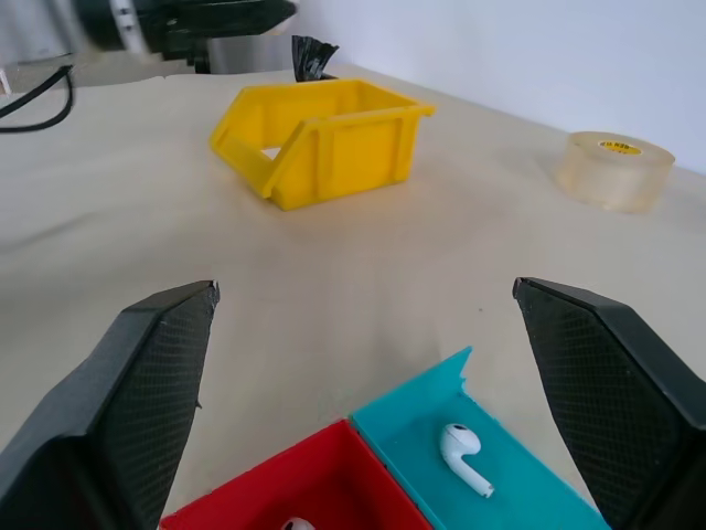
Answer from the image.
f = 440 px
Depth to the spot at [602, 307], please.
0.074 m
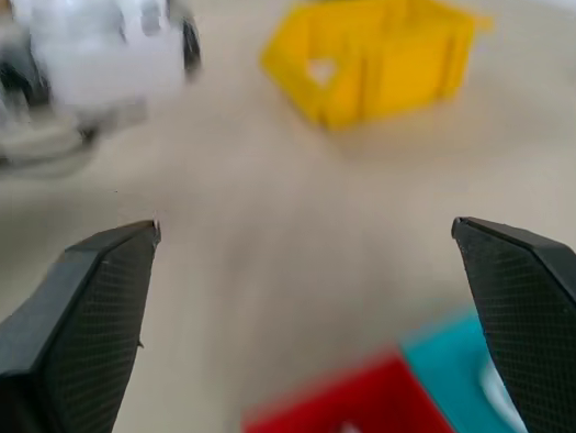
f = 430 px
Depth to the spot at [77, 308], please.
0.062 m
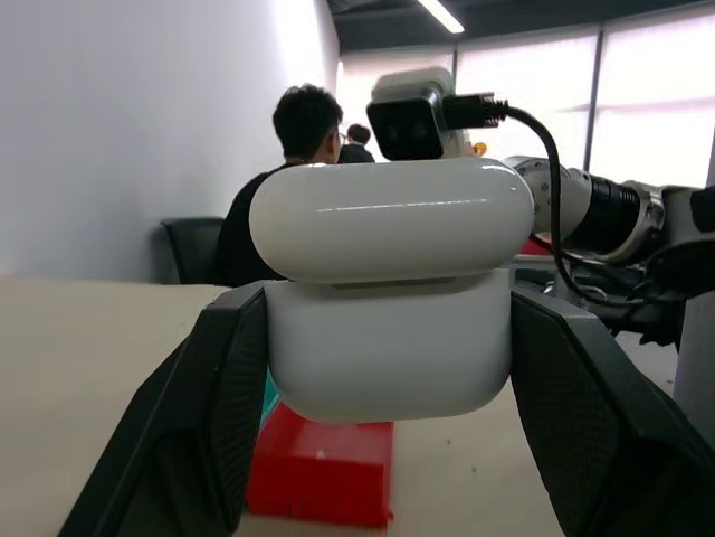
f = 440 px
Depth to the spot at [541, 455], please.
0.078 m
